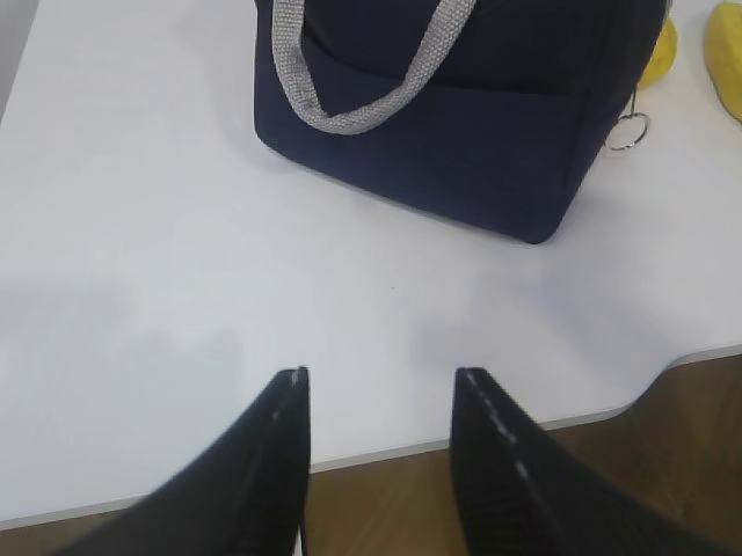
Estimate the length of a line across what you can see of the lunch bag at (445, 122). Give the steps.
True size ≈ 21.7 cm
Opposite edges: (254, 122), (616, 122)
Apparent size = 616 - 254 = 362 px
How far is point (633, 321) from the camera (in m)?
0.329
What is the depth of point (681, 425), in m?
0.305
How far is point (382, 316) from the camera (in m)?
0.326
